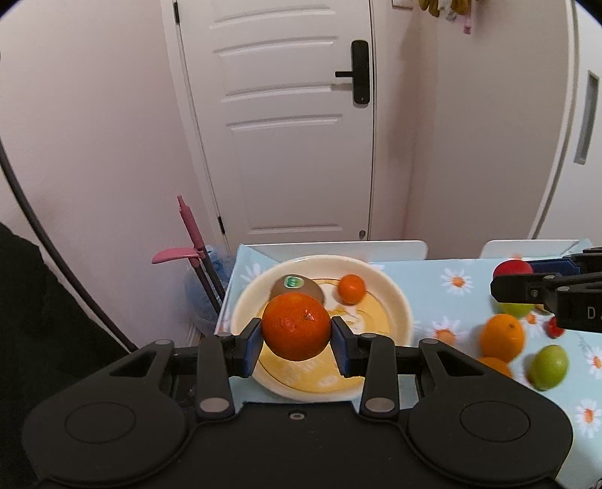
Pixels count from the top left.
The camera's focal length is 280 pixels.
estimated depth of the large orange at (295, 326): 13 cm
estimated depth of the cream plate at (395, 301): 32 cm
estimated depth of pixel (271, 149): 117 cm
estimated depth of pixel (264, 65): 92 cm
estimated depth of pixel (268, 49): 87 cm
